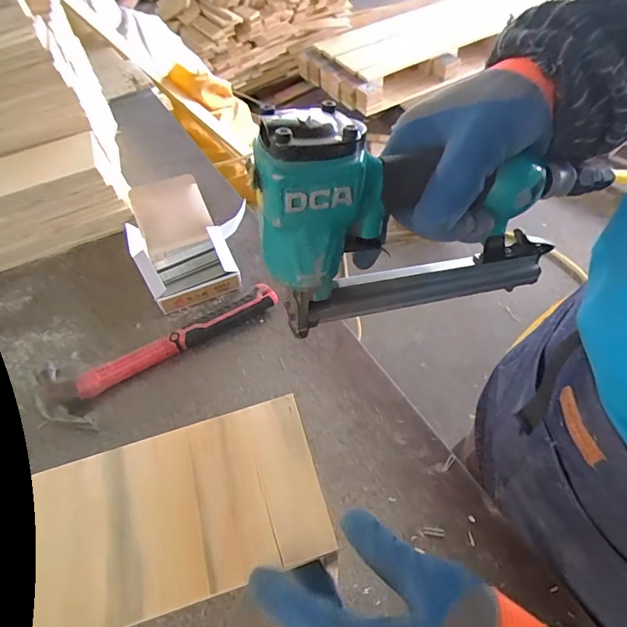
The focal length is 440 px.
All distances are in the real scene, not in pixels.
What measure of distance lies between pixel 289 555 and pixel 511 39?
0.355 metres

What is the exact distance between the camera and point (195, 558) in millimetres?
283

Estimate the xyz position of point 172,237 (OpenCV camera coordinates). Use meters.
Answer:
(-0.242, -0.130, 0.758)

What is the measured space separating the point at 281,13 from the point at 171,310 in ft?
7.735

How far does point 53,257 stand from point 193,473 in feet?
1.998

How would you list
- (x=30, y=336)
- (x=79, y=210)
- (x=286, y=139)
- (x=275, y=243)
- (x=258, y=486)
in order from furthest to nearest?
(x=79, y=210)
(x=30, y=336)
(x=258, y=486)
(x=275, y=243)
(x=286, y=139)

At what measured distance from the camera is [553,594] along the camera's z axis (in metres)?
0.420

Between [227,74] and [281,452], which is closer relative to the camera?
[281,452]

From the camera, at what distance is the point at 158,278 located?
66.4cm

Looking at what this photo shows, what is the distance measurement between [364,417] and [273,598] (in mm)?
303

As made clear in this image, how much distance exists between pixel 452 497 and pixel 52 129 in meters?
0.851

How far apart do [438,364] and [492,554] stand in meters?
0.992

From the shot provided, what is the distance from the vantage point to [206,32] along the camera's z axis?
2.242m

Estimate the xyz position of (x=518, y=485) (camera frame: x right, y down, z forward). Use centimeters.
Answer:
(23.3, 19.6, 50.6)

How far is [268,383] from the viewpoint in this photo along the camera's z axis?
0.568m

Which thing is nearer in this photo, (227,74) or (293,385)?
(293,385)

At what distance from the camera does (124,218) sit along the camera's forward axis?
2.532 ft

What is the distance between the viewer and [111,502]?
0.308m

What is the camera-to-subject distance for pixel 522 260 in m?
0.363

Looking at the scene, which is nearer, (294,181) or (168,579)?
(294,181)

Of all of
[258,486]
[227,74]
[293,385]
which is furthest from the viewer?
[227,74]

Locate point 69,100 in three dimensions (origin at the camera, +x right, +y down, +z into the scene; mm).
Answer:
(-413, -360, 752)

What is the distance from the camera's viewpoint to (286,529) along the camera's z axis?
11.40 inches
